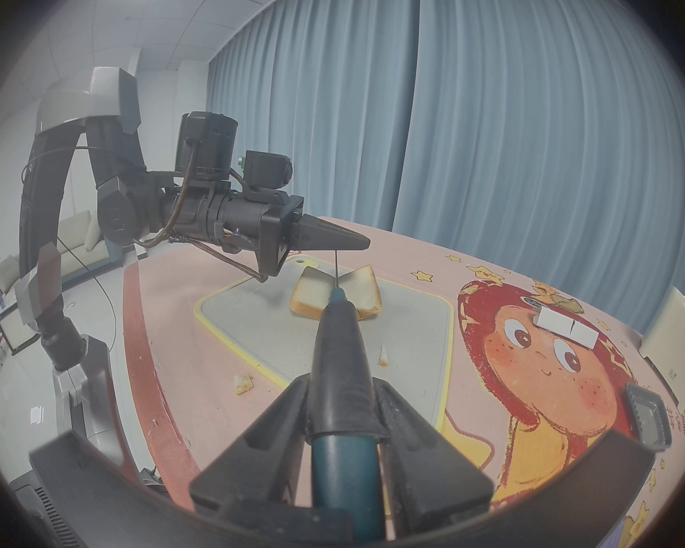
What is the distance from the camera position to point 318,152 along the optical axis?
47.08 inches

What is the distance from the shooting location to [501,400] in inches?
4.48

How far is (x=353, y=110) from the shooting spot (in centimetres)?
94.7

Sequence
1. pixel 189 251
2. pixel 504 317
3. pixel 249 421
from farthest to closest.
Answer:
pixel 189 251 > pixel 504 317 > pixel 249 421

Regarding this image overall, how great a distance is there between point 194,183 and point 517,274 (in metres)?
0.596

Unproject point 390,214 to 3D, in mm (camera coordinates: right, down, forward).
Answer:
(261, -325, 1023)

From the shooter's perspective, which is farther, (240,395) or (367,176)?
(367,176)

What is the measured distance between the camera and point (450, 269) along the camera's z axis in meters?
0.345

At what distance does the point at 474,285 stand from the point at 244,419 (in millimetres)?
358

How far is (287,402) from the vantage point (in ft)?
0.213

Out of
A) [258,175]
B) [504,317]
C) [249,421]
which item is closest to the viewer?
[249,421]

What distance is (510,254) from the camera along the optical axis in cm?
71.7

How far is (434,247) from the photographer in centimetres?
46.2

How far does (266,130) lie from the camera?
138.4 centimetres

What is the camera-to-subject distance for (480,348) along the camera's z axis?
16.8 cm

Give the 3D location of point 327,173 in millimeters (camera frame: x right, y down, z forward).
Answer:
(-104, -678, 1239)

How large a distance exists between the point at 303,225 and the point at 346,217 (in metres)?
1.103

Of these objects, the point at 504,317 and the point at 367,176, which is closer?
the point at 504,317

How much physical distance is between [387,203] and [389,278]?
2.694ft

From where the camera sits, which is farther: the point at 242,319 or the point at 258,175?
the point at 242,319

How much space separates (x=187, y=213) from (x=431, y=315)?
0.886ft

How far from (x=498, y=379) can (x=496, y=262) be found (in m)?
0.879

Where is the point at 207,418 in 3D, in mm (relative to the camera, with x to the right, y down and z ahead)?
(-88, 93, 93)
